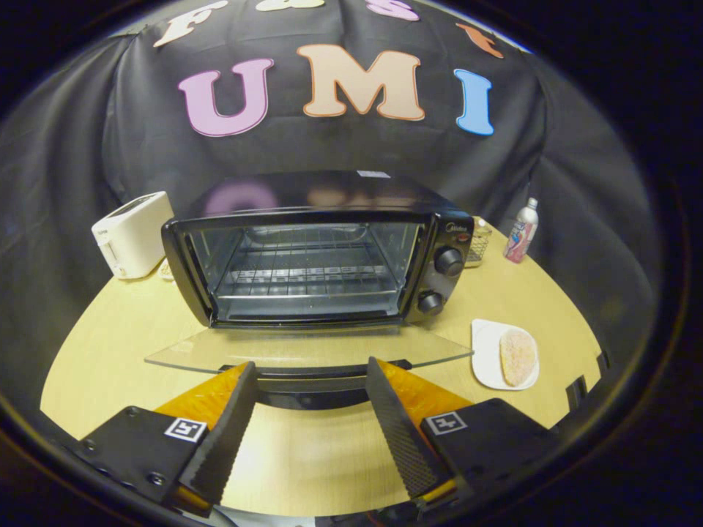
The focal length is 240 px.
Operator: Give me the range from the camera to the creamy white toaster seen at 134,234. Use a full sentence.
Robot: The creamy white toaster seen at 134,234 is at a depth of 33.2 cm.
Operator: For pixel 395,408 and the white plate seen at 486,359, whose distance to the camera is larger? Use a full sentence.
Robot: Seen from the camera, of pixel 395,408 and the white plate seen at 486,359 the further one is the white plate seen at 486,359.
Operator: Distance of the light yellow-brown wooden table seen at 132,352 from the lens? Use a full sentence.
Robot: The camera is separated from the light yellow-brown wooden table seen at 132,352 by 22.5 cm.
Operator: How much is the distance from the white plate seen at 486,359 to the light yellow-brown wooden table seen at 132,352? Use a full sentence.
Robot: A string stretched from the white plate seen at 486,359 to the light yellow-brown wooden table seen at 132,352 would measure 54.3 cm.
Operator: Quick one: depth of pixel 280,200? Tell me briefly.
Robot: From the lens, pixel 280,200 is about 23.4 cm away.
Operator: What's the depth to pixel 355,341? Tell me briefly.
Robot: The camera's distance to pixel 355,341 comes out to 31.9 cm.
Operator: Find the distance between pixel 425,107 and the camera. Use a full sentence.
Robot: In this image, the depth of pixel 425,107 is roughly 54.5 cm.
